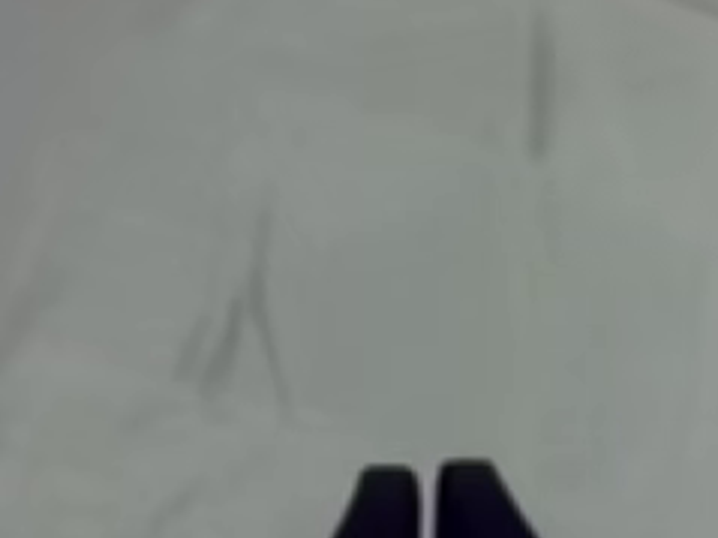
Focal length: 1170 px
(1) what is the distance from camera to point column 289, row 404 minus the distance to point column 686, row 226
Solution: around -12.6 cm
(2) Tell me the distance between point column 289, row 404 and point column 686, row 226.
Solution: around 21.8 cm
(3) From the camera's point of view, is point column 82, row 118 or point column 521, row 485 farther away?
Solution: point column 82, row 118
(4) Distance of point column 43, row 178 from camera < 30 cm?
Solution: no
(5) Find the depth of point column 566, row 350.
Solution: around 42.3 cm
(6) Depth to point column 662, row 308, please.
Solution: around 45.5 cm
